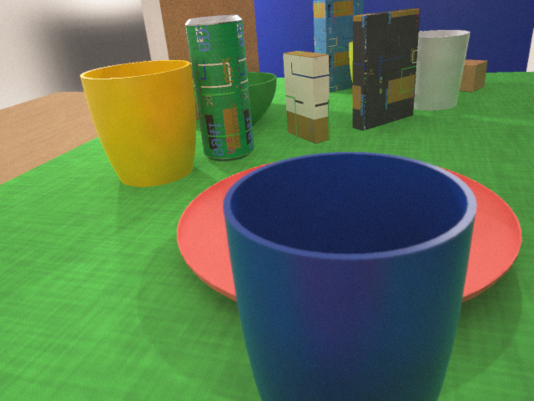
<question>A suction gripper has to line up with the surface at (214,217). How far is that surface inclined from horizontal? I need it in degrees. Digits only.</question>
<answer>17</answer>
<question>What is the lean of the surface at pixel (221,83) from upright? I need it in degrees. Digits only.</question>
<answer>0</answer>
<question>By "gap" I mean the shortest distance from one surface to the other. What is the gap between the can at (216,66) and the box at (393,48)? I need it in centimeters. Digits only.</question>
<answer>12.5</answer>
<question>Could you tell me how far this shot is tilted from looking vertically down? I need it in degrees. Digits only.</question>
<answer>65</answer>
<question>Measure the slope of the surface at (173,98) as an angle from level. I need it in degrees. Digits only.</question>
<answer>88</answer>
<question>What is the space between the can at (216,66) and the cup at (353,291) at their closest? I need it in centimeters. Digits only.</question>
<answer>28.4</answer>
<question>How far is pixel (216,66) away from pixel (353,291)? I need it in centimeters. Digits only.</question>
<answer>34.7</answer>
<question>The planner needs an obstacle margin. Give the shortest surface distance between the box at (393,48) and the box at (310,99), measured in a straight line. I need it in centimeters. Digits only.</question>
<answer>4.6</answer>
